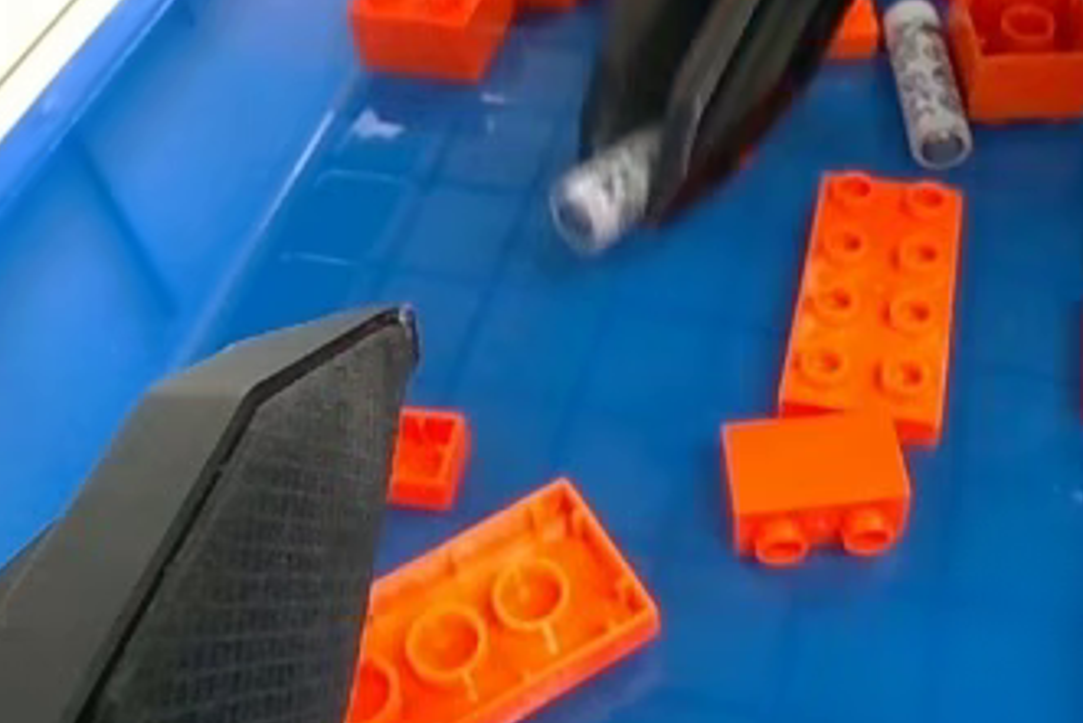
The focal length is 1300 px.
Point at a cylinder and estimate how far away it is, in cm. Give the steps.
Location: (597, 201)
Edge pixels: (558, 225), (652, 172)
Size in the image = sqrt((652 - 558)^2 + (225 - 172)^2) = 108 px
True size: about 2.1 cm
Depth = focal length * true size / size in the image = 1300 * 2.1 / 108 = 25.3 cm
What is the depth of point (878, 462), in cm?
22.3
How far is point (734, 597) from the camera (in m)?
0.22
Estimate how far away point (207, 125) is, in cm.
25.6
